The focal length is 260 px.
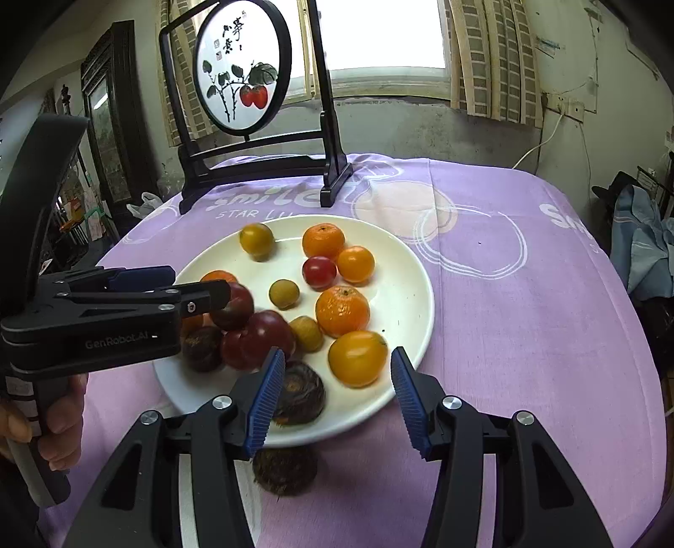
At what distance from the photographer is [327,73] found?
302 millimetres

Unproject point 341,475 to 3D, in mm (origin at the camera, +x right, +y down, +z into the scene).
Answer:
(2, 120, 134)

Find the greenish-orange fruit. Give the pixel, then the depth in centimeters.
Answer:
(256,239), 27.0 centimeters

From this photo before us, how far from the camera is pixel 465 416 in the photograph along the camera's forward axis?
0.068 m

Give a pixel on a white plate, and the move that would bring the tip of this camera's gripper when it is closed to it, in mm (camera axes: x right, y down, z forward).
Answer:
(405, 295), offset (58, -29, 97)

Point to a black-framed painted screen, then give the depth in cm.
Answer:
(253,110), 35.9 cm

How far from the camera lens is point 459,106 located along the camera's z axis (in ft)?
2.092

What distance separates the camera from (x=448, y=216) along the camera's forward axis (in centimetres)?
31.6

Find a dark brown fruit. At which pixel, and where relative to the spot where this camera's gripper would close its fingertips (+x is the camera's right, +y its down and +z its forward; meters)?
(284,470), offset (-0.033, 0.072, -0.006)

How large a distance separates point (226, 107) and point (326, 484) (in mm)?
584

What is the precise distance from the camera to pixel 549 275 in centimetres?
22.0

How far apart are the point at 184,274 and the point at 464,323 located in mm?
284

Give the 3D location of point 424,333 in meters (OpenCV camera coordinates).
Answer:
(0.060, 0.032, 0.172)

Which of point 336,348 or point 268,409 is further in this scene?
point 336,348

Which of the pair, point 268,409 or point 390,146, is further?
point 390,146

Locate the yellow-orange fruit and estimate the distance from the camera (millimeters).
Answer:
(357, 357), 162 millimeters

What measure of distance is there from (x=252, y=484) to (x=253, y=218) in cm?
35.1

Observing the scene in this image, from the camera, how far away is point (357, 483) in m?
0.129

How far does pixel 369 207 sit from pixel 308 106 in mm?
822

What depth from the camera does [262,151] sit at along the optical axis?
1073 mm

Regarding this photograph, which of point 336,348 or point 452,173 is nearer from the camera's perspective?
point 336,348

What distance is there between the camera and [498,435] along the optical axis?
0.062 meters
